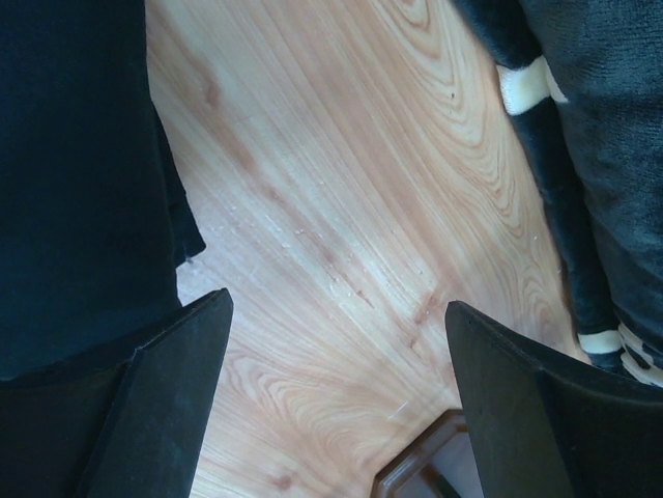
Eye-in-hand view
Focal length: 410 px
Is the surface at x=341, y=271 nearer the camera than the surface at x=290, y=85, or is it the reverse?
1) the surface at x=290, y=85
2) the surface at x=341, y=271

1)

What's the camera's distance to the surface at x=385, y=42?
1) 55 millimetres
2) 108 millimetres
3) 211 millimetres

3)

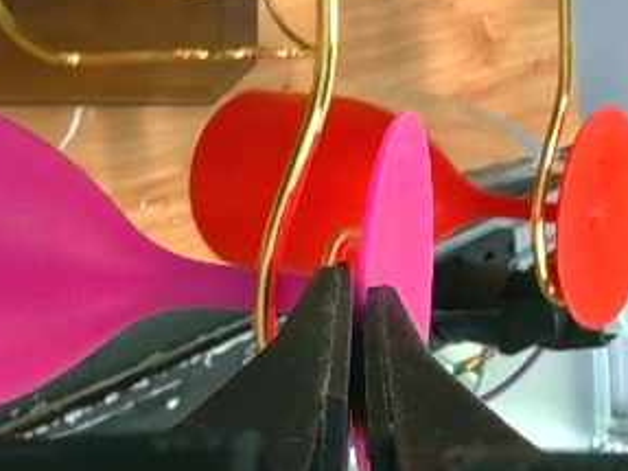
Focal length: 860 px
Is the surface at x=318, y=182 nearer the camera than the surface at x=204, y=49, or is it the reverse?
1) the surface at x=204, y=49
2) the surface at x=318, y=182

2)

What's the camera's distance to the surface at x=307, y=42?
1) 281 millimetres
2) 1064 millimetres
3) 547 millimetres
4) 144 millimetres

3)

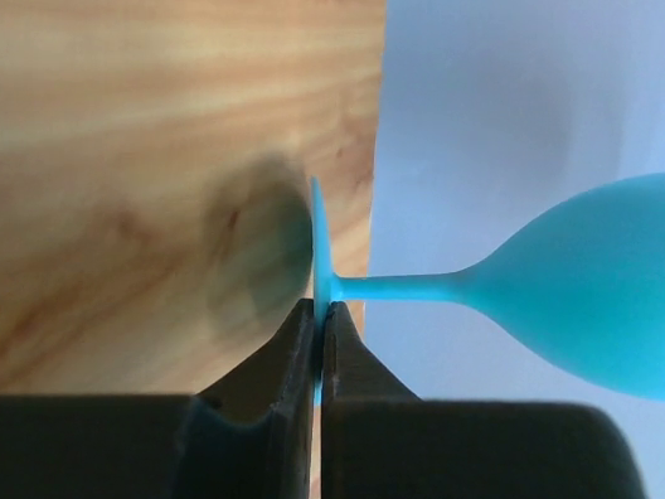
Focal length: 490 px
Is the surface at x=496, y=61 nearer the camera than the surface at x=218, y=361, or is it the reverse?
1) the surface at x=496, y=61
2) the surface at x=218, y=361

2)

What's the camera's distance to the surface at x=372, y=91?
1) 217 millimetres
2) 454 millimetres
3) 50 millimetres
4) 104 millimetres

1)

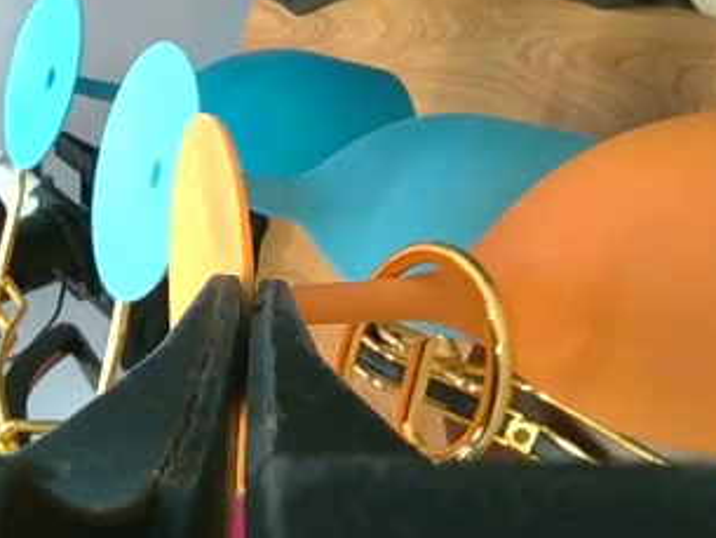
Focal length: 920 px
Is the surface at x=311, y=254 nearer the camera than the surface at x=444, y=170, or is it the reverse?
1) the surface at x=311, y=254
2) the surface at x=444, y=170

2)

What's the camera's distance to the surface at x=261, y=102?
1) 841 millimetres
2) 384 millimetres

2)

